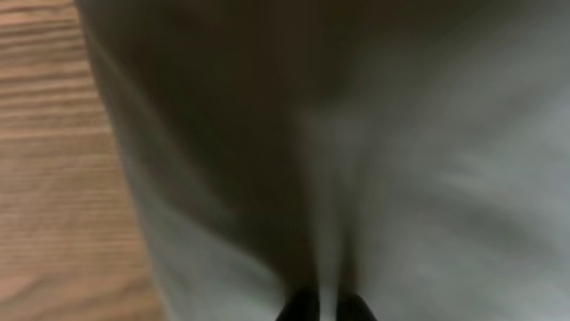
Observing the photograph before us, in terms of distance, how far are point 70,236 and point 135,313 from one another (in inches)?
1.81

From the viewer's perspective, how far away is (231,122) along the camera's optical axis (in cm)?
11.6

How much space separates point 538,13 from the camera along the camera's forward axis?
8.8 centimetres

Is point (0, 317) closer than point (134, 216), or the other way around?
point (134, 216)

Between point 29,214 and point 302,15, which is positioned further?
point 29,214

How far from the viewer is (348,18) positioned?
0.314 feet

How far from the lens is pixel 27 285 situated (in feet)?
0.589

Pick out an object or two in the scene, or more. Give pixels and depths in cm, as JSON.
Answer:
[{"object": "grey cloth", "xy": [510, 152], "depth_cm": 10.9}]

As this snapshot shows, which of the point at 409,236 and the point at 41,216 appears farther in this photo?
the point at 41,216

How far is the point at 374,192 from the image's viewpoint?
12.2cm

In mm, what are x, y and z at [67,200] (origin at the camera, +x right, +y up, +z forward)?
(-66, -12, 146)

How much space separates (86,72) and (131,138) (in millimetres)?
20

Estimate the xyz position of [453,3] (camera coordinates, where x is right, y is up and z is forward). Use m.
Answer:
(0.035, 0.033, 0.090)

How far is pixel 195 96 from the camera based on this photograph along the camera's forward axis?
114 millimetres

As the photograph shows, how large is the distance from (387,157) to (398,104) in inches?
0.62

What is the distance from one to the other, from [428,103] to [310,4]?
0.036 meters

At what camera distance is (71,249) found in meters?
0.162

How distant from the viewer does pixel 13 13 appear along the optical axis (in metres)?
0.106
